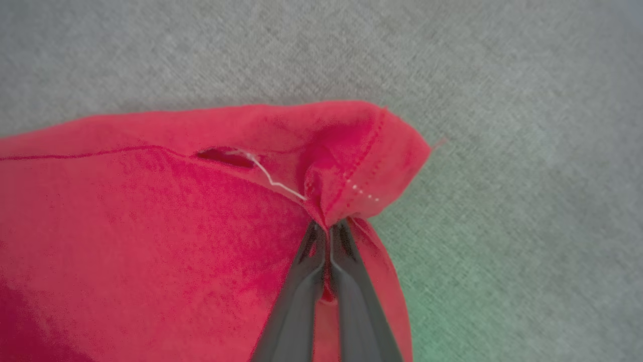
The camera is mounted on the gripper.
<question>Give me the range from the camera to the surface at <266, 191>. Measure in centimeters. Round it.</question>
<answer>Roughly 11 cm</answer>
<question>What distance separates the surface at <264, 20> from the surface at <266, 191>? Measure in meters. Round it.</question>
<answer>Roughly 0.07 m</answer>
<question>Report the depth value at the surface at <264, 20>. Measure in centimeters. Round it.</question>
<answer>Roughly 11 cm</answer>
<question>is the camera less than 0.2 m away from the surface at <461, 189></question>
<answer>Yep</answer>
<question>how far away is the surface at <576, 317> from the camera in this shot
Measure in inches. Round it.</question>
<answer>Roughly 5 in</answer>
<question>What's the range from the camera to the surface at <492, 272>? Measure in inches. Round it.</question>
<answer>Roughly 5 in</answer>
